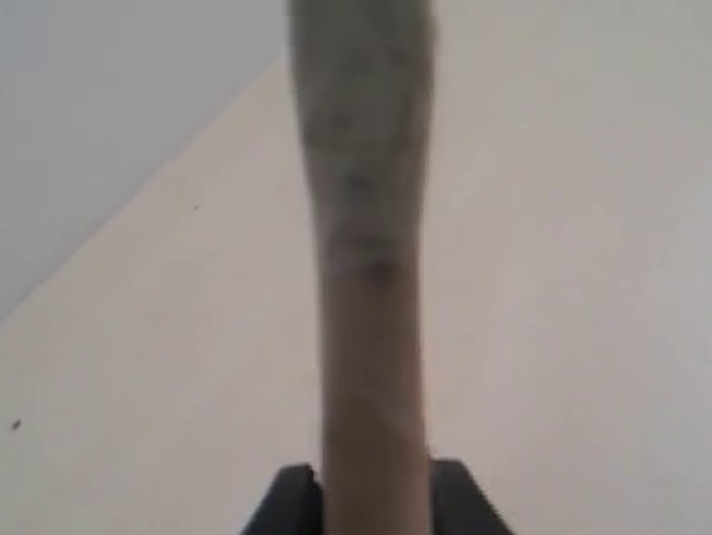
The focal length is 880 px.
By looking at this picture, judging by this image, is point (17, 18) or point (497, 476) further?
point (17, 18)

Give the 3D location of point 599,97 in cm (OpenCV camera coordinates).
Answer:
(8.0, -5.5, 29.2)

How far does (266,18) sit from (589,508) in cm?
32.1

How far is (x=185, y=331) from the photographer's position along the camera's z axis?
0.270 meters

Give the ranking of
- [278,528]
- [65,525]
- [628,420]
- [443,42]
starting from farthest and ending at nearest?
[443,42]
[65,525]
[628,420]
[278,528]

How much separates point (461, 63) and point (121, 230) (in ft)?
0.494

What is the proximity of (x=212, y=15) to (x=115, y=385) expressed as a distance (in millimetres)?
200

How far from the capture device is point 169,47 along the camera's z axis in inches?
14.83

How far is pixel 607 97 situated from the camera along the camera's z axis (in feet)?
0.950

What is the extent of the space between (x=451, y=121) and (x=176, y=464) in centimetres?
16.1

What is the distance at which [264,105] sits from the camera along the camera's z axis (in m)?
0.399

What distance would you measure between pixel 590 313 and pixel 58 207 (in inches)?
8.41

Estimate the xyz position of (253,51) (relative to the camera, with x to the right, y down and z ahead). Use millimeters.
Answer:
(-49, -103, 424)

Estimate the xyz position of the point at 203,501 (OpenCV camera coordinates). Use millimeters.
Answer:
(-36, 55, 207)

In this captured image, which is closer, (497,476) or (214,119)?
(497,476)

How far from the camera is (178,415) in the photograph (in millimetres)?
237

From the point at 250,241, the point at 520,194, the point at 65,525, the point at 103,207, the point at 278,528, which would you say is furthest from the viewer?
the point at 103,207

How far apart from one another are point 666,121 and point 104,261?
20.2 cm

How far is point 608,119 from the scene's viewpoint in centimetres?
27.8

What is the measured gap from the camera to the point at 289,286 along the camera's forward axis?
269 millimetres

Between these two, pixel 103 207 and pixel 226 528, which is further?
pixel 103 207

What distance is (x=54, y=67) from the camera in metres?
0.330

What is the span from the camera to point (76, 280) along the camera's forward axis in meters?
0.326
